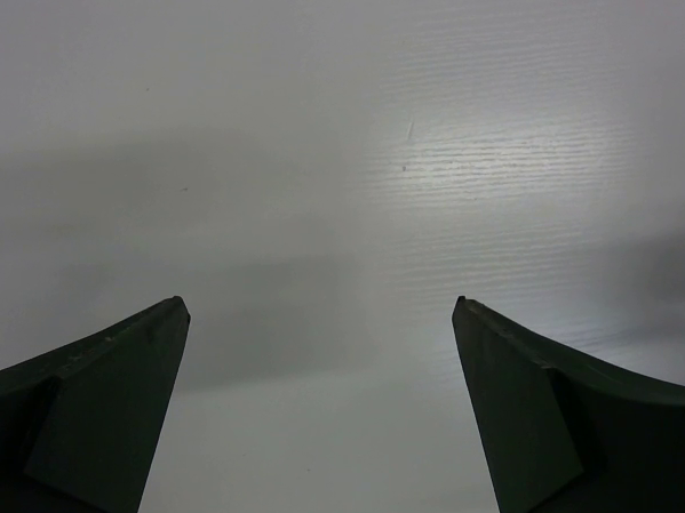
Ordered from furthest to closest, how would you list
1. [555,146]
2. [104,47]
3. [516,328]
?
[555,146], [104,47], [516,328]

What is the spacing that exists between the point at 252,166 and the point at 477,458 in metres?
0.222

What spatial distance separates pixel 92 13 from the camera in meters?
0.223

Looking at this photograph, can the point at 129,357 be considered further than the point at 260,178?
No

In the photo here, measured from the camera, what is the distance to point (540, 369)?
88 millimetres

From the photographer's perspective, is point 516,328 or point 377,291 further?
point 377,291

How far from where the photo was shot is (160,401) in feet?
0.424

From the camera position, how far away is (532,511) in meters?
0.093

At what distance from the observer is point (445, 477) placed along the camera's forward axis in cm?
27.8

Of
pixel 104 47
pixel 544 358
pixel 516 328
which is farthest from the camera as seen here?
pixel 104 47

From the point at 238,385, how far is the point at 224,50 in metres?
0.184

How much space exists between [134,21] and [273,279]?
0.151 meters

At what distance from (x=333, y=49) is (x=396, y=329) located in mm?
157

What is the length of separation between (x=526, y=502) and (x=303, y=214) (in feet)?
0.587

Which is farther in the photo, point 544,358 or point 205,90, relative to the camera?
point 205,90

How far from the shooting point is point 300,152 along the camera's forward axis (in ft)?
0.789

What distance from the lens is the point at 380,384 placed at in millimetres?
265

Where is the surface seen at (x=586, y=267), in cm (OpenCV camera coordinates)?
(14.2, 0.7, 26.1)

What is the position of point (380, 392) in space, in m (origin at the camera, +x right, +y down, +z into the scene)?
(0.022, 0.081, 0.266)

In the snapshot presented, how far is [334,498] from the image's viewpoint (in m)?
0.276

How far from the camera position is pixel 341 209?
0.810 ft

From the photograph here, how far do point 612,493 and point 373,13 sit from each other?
9.14 inches

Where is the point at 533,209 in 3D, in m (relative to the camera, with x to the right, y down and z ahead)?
(0.108, -0.027, 0.254)
